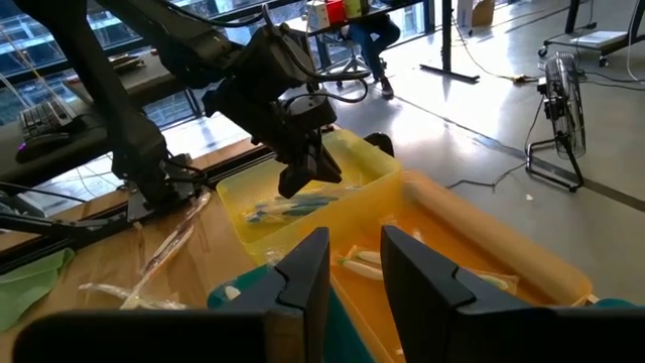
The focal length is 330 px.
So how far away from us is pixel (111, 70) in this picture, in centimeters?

The depth of pixel (111, 70) is 50.2 cm.

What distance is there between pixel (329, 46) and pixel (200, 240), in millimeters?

Pixel (329, 46) and pixel (200, 240) sit about 3412 mm from each other.

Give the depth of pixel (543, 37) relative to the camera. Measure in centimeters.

Seen from the camera, pixel (543, 37) lies at a depth of 335.1 cm.

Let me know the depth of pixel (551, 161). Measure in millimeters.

In this image, the depth of pixel (551, 161) is roughly 1793 mm.

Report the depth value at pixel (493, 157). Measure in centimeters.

Along the camera's viewing axis, pixel (493, 157) is 196.7 cm out.

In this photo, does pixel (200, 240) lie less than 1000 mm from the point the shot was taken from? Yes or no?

yes

